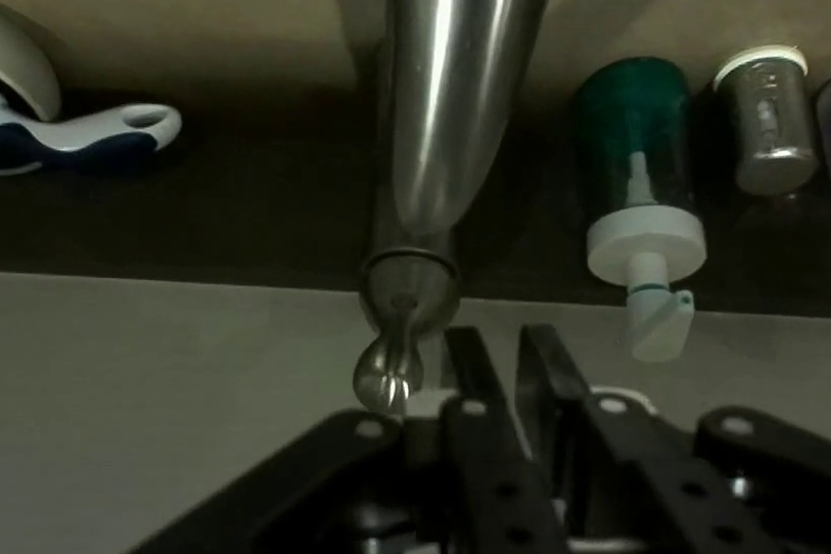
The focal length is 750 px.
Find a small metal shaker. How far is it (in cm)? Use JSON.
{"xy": [771, 121], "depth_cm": 39.0}
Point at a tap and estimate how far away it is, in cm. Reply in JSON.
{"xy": [464, 70], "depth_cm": 18.9}
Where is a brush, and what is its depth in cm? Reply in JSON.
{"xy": [50, 132], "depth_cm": 44.2}
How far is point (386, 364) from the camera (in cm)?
34.0
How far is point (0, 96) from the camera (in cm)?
44.1
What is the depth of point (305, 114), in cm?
48.7
